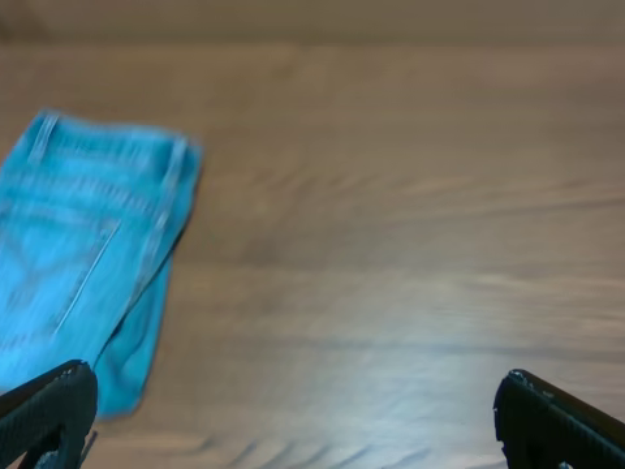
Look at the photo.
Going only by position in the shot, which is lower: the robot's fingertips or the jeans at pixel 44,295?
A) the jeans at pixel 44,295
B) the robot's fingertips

B

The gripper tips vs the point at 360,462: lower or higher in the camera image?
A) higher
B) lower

A

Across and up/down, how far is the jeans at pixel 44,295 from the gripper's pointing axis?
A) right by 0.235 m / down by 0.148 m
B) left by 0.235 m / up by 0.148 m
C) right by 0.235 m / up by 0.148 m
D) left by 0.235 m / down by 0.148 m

D

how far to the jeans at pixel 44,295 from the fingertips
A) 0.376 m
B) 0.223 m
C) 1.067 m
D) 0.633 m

A

